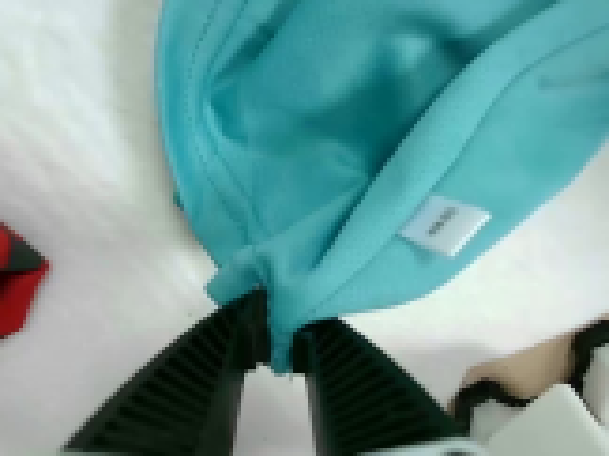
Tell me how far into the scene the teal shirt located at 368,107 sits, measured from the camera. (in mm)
146 millimeters
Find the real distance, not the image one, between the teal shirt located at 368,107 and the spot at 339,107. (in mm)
9 millimeters
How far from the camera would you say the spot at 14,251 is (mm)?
148 millimeters
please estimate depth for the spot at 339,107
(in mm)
144 millimeters
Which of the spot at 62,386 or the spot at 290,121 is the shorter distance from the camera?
the spot at 290,121
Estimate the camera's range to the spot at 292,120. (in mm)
145 millimeters
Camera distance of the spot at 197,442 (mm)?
81 millimeters
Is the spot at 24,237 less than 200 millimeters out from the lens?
yep
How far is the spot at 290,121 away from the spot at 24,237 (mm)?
96 millimeters
